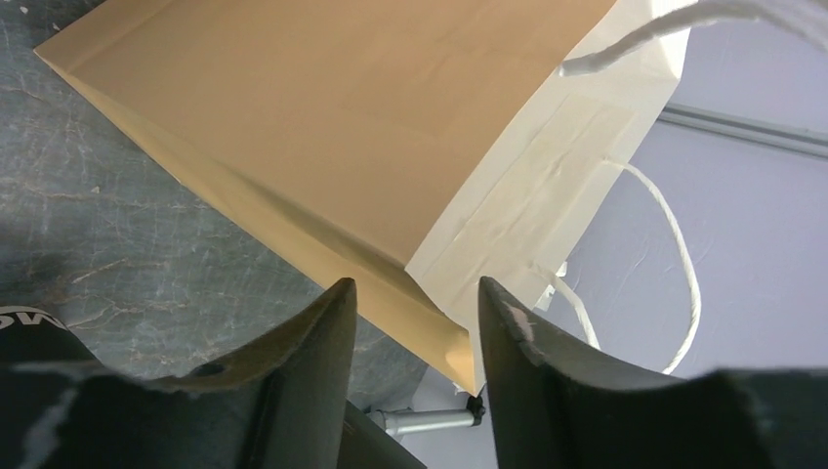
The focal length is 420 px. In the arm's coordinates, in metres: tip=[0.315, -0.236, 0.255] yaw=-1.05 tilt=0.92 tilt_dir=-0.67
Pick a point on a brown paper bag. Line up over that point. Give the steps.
Brown paper bag: pixel (372, 122)
Spot straight below the gripper: (133, 138)
Offset right in the image ≈ -0.008 m (measured in the arm's xy plane; from this camera angle, the point appears right of the landing spot)
Offset up in the image ≈ 0.060 m
Image right, in the arm's axes = (cos(yaw), sin(yaw)) = (cos(-1.05), sin(-1.05)) = (0.498, -0.867)
Image up, in the arm's axes = (-sin(yaw), cos(yaw)) = (0.867, 0.498)
Move = offset right · image right + offset up · image up = -0.008 · (0.498, -0.867) + 0.060 · (0.867, 0.498) = (0.048, 0.037) m
Target = tip + move = (0.315, -0.236) + (0.048, 0.037) = (0.363, -0.199) m
Length of the move = √(0.048² + 0.037²) = 0.061 m
Lined up before the move (within 0.02 m)? 0.061 ≥ 0.02, so no
